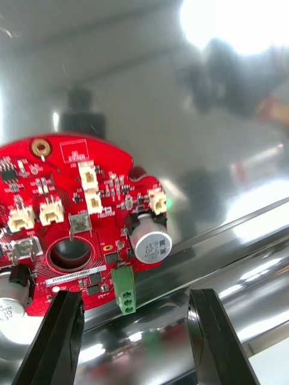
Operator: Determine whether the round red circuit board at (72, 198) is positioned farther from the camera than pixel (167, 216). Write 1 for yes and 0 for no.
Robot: 0
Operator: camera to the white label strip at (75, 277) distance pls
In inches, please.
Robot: 4.4 in
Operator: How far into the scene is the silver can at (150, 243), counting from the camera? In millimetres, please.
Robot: 94 mm
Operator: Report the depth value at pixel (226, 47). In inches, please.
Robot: 4.2 in
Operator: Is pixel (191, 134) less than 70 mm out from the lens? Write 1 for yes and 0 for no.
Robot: 0
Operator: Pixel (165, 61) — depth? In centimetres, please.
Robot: 10.2 cm
